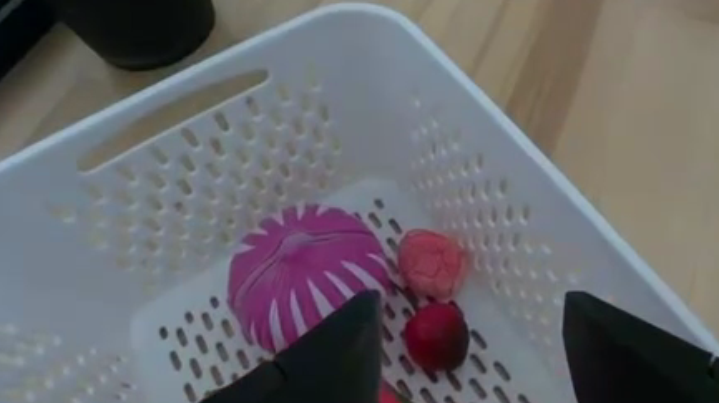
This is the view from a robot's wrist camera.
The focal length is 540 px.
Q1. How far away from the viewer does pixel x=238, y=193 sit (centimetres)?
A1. 20.4 cm or so.

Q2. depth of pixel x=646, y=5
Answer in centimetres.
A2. Depth: 26.9 cm.

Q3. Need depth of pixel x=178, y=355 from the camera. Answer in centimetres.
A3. The camera is 20.7 cm from pixel x=178, y=355.

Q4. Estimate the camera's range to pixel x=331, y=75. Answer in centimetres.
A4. 18.5 cm from the camera.

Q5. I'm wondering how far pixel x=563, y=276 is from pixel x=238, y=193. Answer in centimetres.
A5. Looks like 12.0 cm.

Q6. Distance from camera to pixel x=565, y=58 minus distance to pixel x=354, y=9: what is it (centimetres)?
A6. Around 9.1 cm, I think.

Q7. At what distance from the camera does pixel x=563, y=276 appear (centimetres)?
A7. Looks like 14.4 cm.

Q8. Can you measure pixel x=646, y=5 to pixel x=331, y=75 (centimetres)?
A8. The distance is about 19.0 cm.

